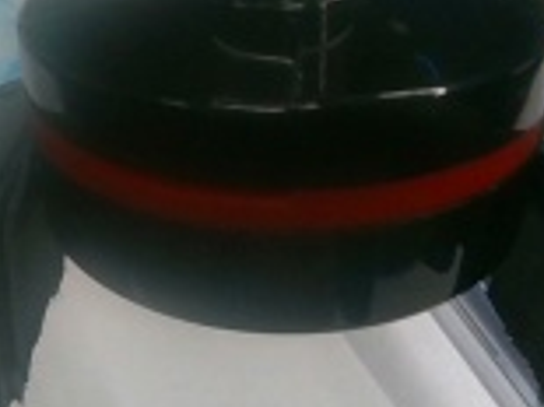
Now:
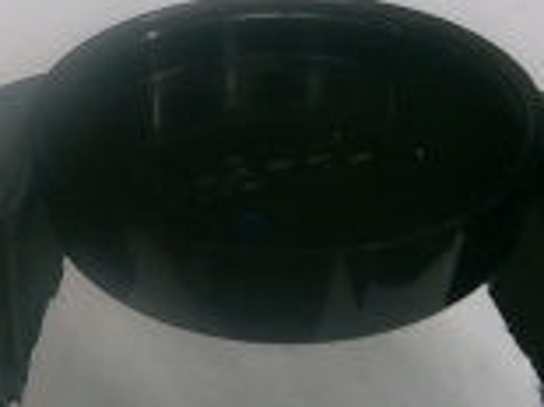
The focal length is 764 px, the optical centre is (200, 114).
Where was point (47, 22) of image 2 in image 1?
out of view
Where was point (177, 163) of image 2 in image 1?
moved
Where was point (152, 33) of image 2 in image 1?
out of view
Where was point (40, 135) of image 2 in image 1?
on the gripper
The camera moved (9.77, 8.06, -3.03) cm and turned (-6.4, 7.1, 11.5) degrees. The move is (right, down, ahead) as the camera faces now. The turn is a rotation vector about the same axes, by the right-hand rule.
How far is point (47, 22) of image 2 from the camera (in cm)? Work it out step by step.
Same point in image 1: out of view, so can't triangulate
Estimated depth ≈ 19.3 cm
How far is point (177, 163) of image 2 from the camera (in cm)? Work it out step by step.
Same point in image 1: it moved, so can't triangulate
Estimated depth ≈ 8.6 cm
